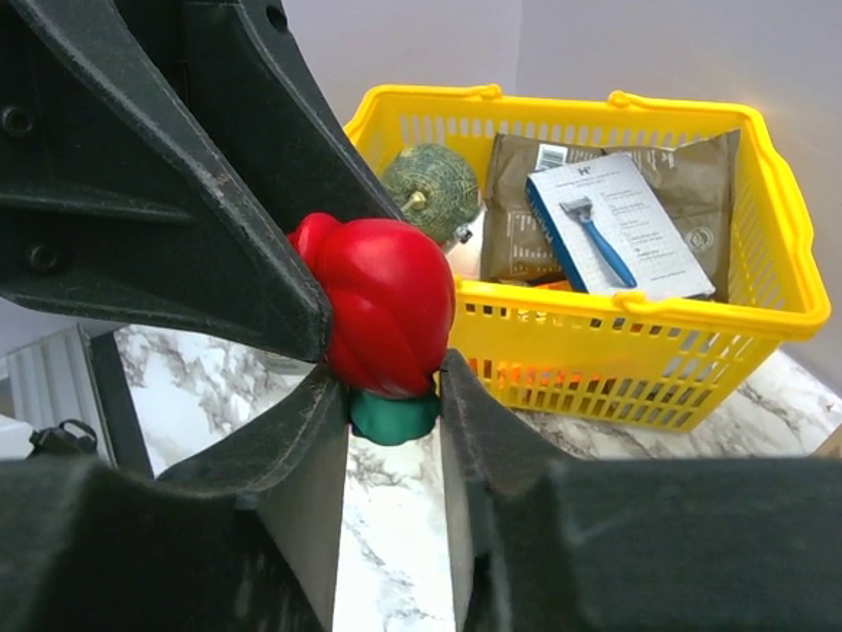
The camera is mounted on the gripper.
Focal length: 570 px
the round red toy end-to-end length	0.039 m.
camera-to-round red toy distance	0.111 m.
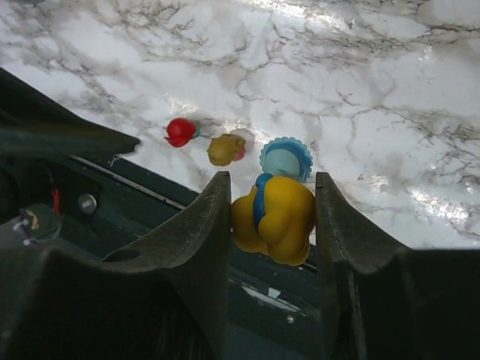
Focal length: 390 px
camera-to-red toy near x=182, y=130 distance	0.471 m.
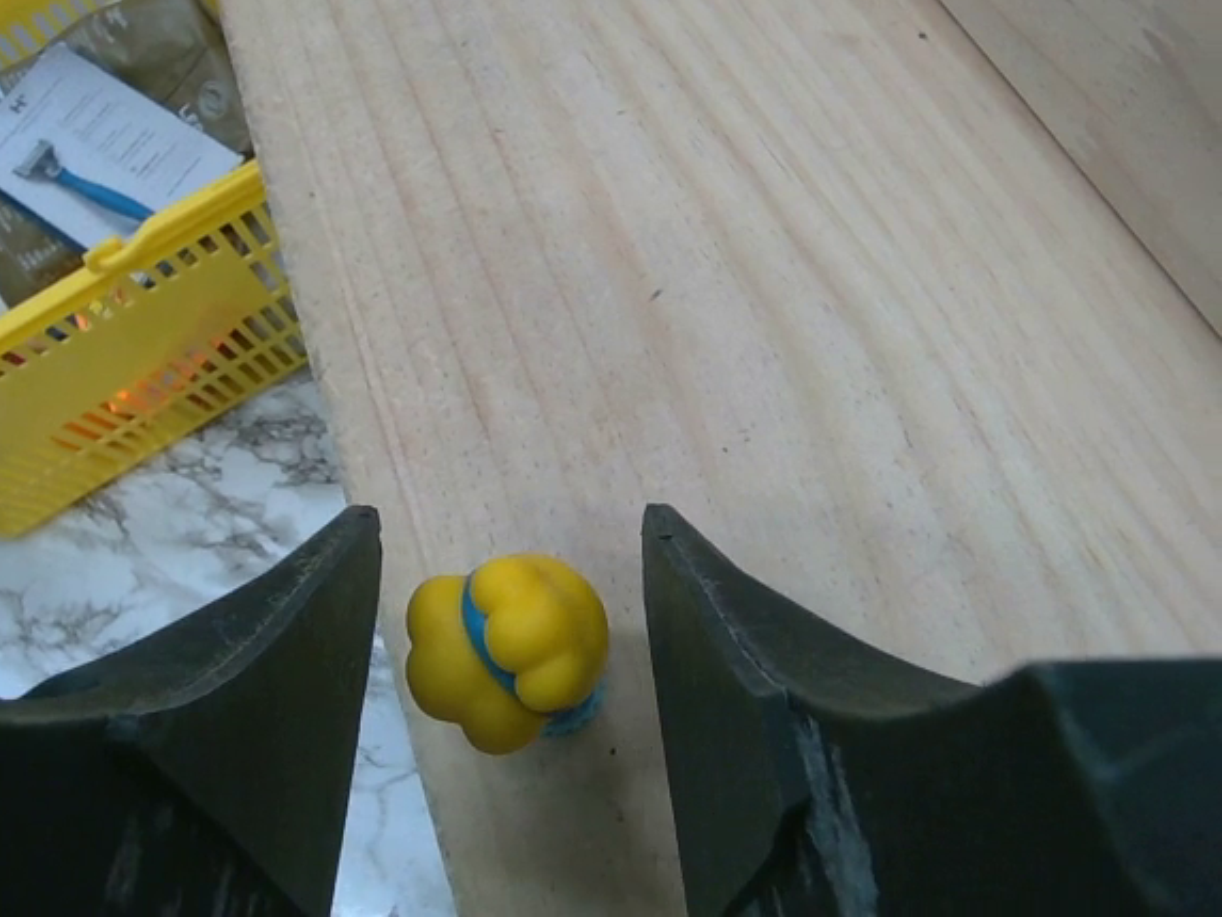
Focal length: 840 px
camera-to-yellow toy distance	0.119 m.
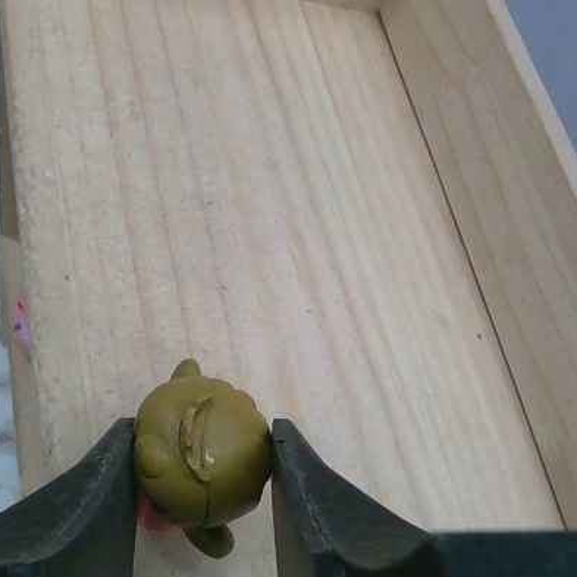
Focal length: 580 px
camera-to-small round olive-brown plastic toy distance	0.131 m.
